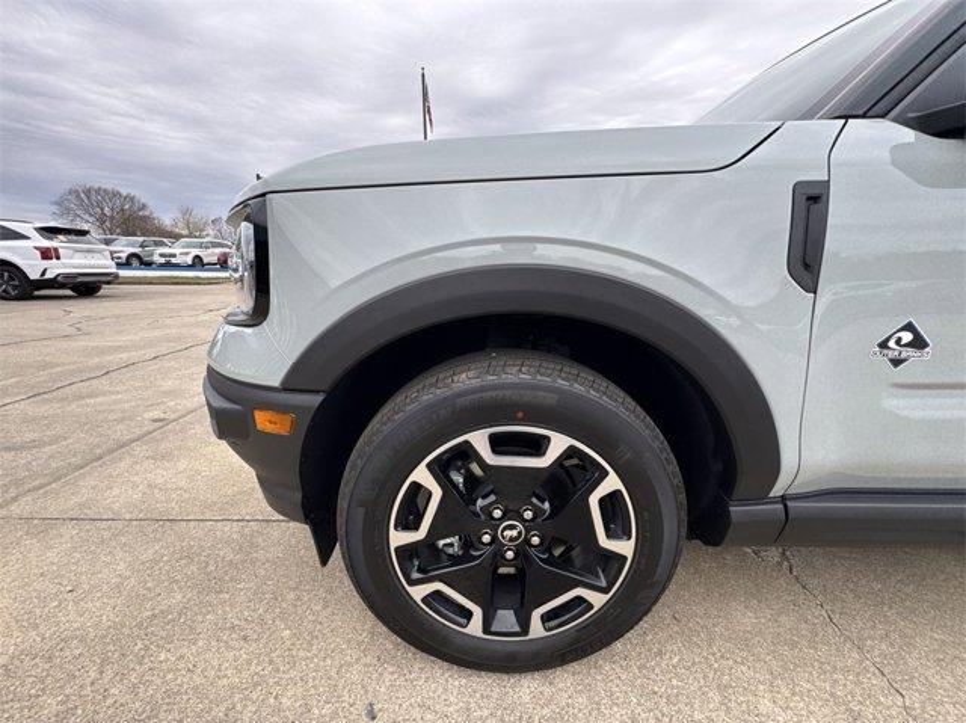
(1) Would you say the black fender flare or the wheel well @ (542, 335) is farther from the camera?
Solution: the wheel well
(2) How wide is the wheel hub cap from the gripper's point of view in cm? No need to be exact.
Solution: around 49 cm
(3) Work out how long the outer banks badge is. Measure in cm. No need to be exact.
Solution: around 11 cm
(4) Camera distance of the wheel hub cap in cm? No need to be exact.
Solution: around 123 cm
